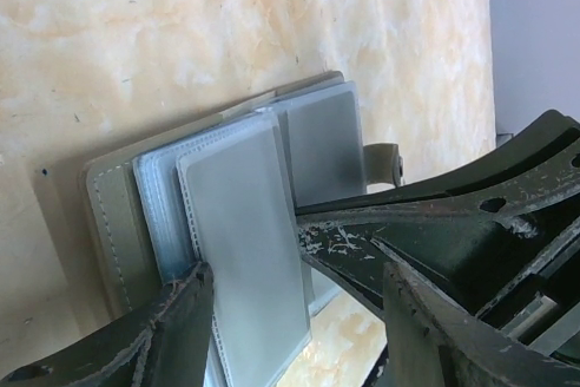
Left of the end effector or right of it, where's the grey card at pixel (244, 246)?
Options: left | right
left
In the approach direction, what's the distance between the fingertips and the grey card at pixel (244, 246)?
0.019 m
